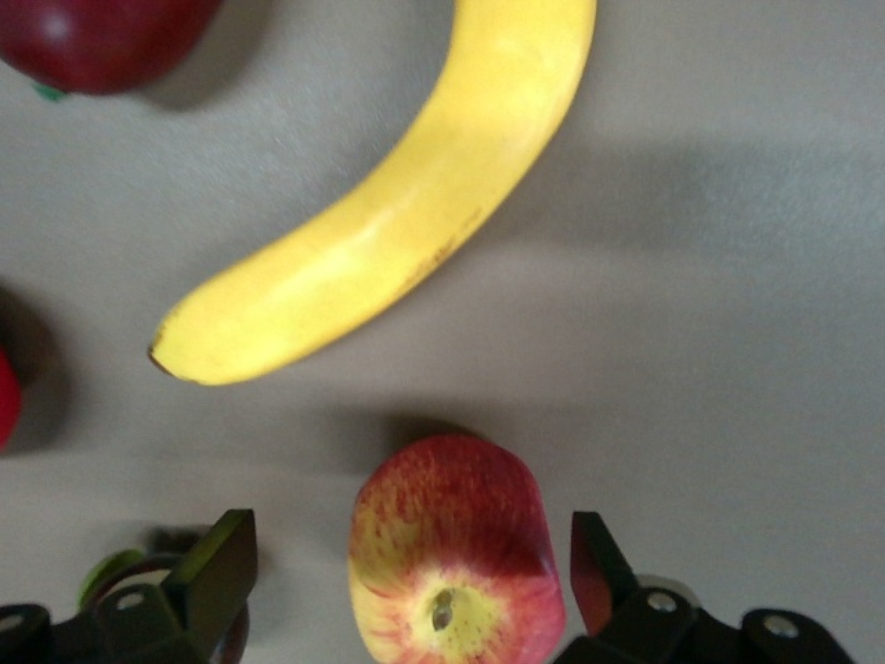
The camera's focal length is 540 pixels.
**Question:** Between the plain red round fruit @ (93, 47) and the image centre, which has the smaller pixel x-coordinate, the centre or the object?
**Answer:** The object.

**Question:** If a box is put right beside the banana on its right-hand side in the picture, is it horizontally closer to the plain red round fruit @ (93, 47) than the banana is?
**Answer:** No.

